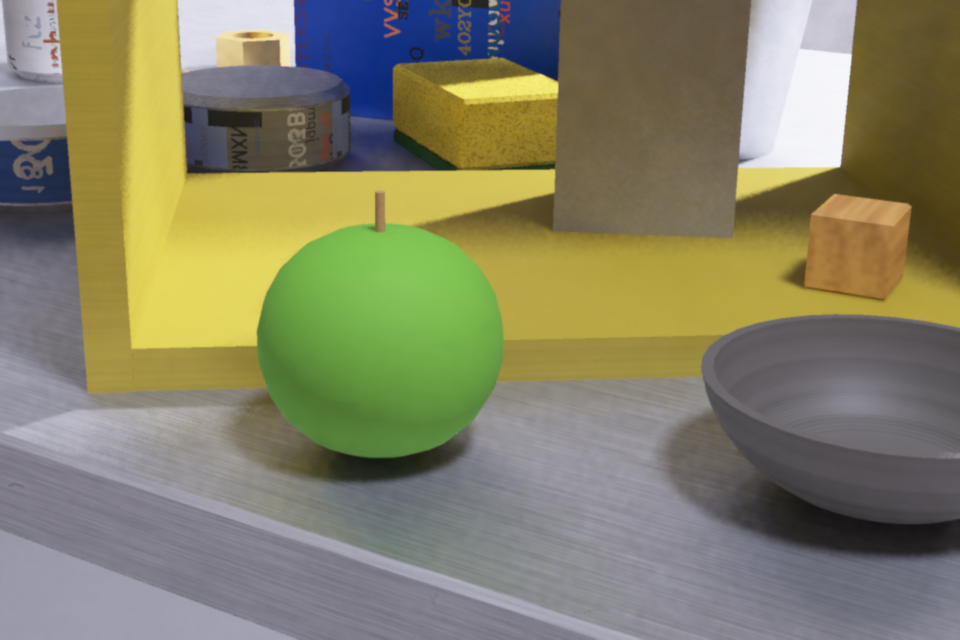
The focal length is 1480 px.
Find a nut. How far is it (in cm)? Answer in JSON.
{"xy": [253, 48], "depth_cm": 85.7}
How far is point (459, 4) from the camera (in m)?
0.721
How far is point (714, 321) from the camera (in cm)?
44.2
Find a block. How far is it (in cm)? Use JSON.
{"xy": [857, 246], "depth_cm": 46.0}
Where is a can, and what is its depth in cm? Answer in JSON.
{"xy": [265, 119], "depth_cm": 63.1}
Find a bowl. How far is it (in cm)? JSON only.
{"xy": [850, 402], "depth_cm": 39.6}
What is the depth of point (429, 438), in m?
0.363
